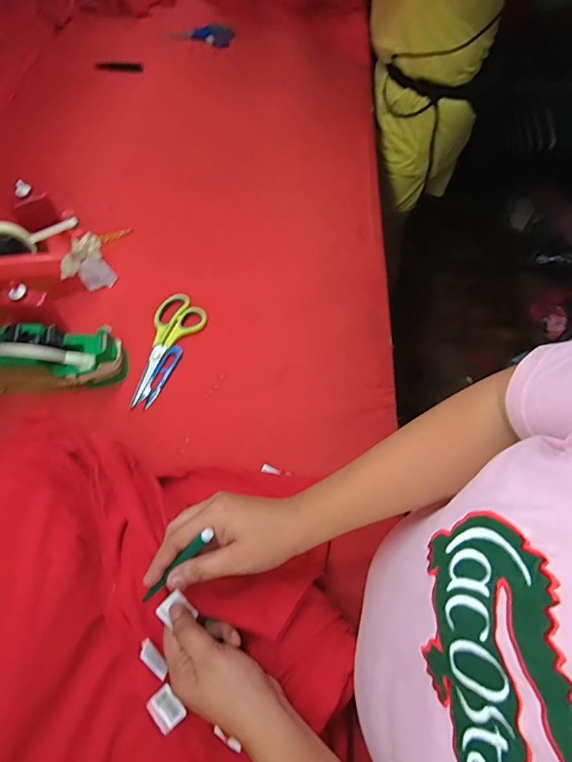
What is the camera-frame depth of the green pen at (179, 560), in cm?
41.1
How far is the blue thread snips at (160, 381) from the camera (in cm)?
63.0
